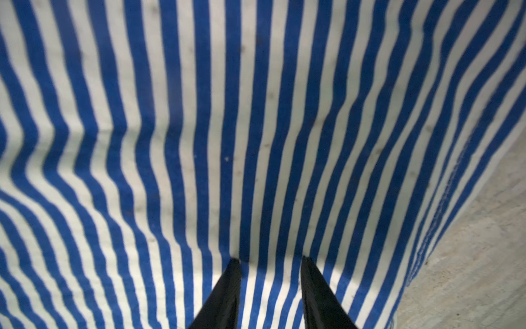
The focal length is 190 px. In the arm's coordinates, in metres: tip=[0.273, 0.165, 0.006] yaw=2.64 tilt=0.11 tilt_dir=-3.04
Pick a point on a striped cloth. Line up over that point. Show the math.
Striped cloth: pixel (263, 133)
Where the gripper would land: (267, 267)
Offset right in the picture ≈ -0.002 m
Offset up in the picture ≈ 0.065 m
Picture right, in the arm's axes = (cos(yaw), sin(yaw)) = (cos(2.64), sin(2.64)) = (-0.877, 0.481)
Picture up, in the arm's axes = (-sin(yaw), cos(yaw)) = (-0.481, -0.877)
Move = offset right · picture right + offset up · picture up = -0.002 · (-0.877, 0.481) + 0.065 · (-0.481, -0.877) = (-0.030, -0.058) m
New position = tip + move = (0.273, 0.165) + (-0.030, -0.058) = (0.243, 0.107) m
Distance to move = √((-0.030)² + (-0.058)²) = 0.065 m
Lined up before moving (within 0.02 m)? 0.065 ≥ 0.02, so no
